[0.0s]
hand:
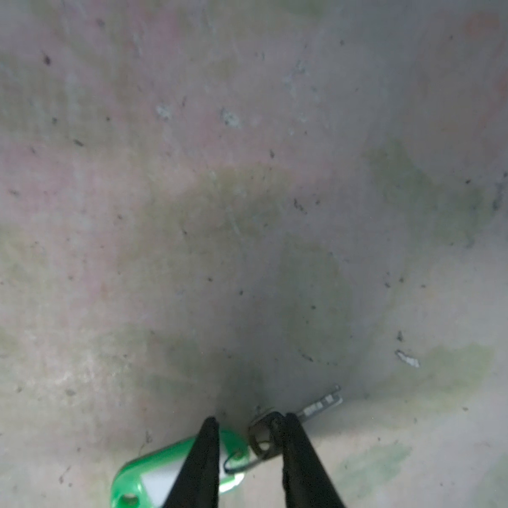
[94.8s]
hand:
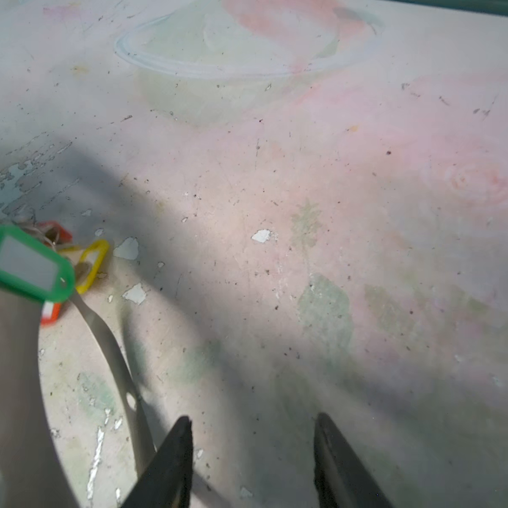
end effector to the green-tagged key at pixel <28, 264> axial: 3.9 centimeters
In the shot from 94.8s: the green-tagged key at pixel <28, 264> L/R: Left
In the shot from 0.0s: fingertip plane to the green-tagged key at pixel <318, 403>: 1.0 centimeters
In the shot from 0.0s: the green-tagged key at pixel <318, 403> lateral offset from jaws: 2.7 centimeters to the right
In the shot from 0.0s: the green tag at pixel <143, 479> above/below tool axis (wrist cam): 1.7 centimeters down
